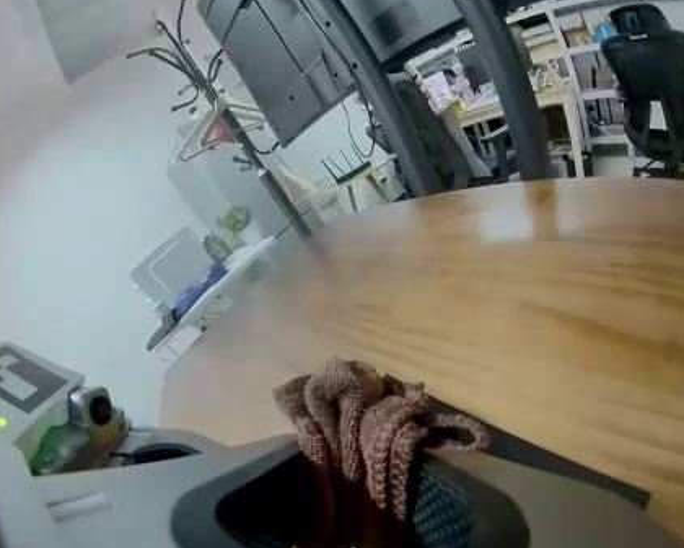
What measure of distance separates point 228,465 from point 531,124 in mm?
439

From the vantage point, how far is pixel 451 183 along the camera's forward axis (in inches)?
47.09

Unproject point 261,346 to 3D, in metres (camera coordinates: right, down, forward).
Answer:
(-0.112, 0.097, 0.320)

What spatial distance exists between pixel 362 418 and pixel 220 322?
54.2cm

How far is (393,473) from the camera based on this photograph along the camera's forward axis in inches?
2.47

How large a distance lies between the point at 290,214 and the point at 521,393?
0.95m

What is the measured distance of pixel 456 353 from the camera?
0.15 metres

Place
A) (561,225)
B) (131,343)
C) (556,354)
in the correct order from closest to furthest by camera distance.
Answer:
(556,354) < (561,225) < (131,343)

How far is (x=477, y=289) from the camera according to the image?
0.19 metres

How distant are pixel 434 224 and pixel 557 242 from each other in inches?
6.84

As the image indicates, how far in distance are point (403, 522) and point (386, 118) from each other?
20.01 inches

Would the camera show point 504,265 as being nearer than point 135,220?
Yes

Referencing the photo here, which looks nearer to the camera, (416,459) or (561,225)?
(416,459)

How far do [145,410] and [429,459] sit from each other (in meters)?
2.30

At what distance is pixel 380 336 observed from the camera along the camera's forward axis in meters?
0.21

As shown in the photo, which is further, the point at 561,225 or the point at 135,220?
the point at 135,220

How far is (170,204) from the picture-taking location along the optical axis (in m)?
1.62

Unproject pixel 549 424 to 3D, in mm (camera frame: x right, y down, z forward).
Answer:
(104, 71, 83)

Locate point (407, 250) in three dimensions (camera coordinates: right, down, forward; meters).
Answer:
(0.085, -0.032, 0.314)

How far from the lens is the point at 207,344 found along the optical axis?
1.513ft

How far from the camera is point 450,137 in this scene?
1.07m

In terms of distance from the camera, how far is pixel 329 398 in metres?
0.08

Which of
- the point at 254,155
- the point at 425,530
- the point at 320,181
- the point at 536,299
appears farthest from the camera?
the point at 320,181
